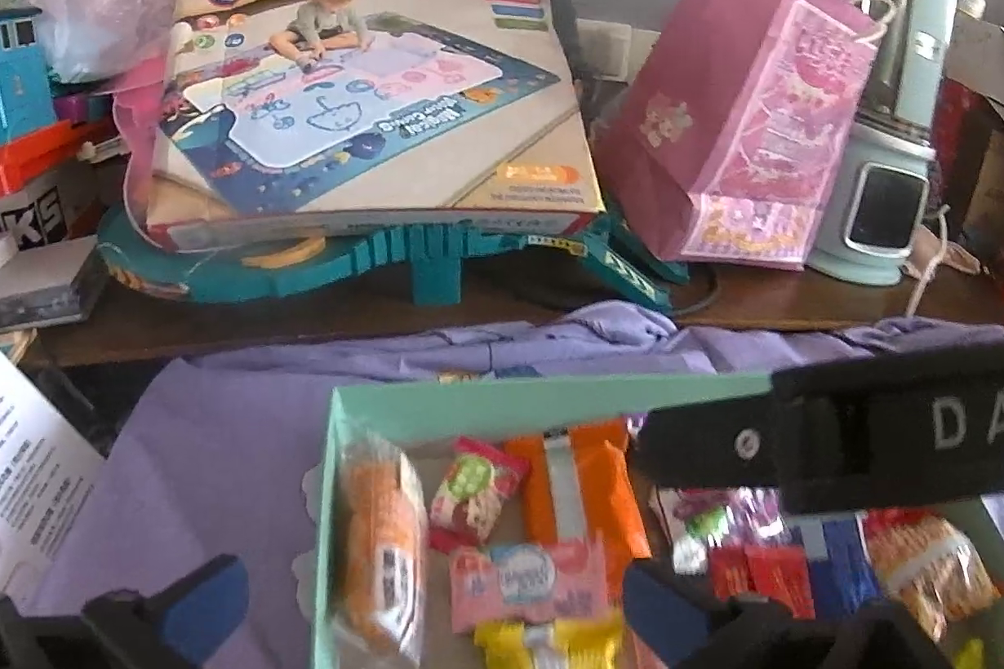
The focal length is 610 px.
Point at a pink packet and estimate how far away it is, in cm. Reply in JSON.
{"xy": [530, 575], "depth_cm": 25.7}
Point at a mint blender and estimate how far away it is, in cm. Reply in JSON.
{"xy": [881, 93], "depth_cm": 40.2}
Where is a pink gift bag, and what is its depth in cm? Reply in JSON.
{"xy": [745, 120], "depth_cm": 36.5}
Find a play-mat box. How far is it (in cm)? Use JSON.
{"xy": [367, 112], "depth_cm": 37.8}
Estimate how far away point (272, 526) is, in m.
0.315
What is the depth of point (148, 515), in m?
0.315
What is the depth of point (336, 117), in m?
0.374
